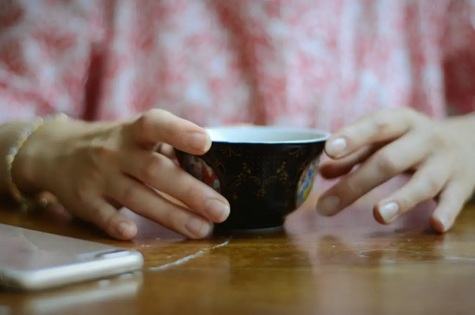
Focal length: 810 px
The camera's distance to the teacup comes out to 44.5 centimeters.
